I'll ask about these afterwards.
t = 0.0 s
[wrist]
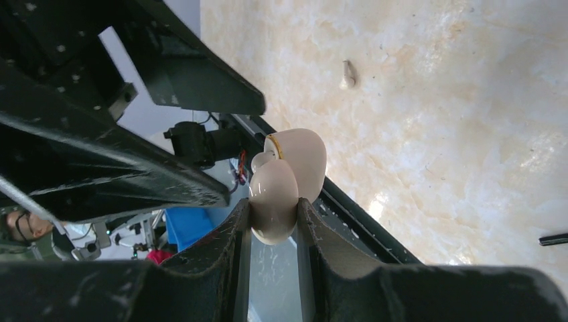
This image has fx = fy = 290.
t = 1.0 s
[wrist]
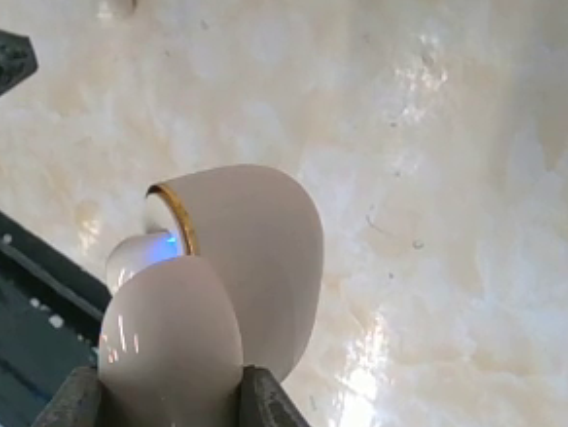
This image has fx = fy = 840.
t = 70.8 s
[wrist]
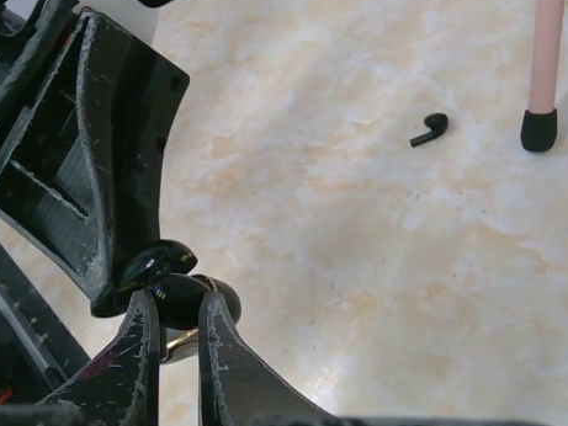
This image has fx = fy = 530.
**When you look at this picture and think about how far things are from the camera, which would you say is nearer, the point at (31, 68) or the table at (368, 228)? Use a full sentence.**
For the point at (31, 68) versus the table at (368, 228), closer to the camera is the point at (31, 68).

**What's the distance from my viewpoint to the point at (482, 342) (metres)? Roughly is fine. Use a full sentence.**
The camera sees the point at (482, 342) at a depth of 0.33 meters.

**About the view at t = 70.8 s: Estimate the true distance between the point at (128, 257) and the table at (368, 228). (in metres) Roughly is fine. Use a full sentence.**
A straight line from the point at (128, 257) to the table at (368, 228) would be 0.23 meters long.

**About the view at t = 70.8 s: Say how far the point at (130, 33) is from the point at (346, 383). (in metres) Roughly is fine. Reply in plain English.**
Straight-line distance, the point at (130, 33) to the point at (346, 383): 0.25 meters.

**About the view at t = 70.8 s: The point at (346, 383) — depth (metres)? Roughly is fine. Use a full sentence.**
From the look of it, the point at (346, 383) is 0.36 meters from the camera.

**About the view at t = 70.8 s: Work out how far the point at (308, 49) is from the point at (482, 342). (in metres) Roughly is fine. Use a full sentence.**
Measured point to point, the point at (308, 49) and the point at (482, 342) are 0.33 meters apart.

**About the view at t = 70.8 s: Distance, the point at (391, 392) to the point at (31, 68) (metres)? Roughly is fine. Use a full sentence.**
The Euclidean distance from the point at (391, 392) to the point at (31, 68) measures 0.28 meters.

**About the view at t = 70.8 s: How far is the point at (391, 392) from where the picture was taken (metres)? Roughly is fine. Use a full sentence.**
The point at (391, 392) sits 0.34 meters from the camera.

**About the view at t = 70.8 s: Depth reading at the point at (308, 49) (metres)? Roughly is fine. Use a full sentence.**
The point at (308, 49) appears at a camera distance of 0.54 meters.

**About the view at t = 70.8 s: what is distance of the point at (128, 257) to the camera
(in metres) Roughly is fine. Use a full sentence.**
The depth of the point at (128, 257) is 0.21 meters.

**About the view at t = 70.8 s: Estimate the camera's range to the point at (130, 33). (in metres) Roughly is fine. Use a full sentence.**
The depth of the point at (130, 33) is 0.24 meters.

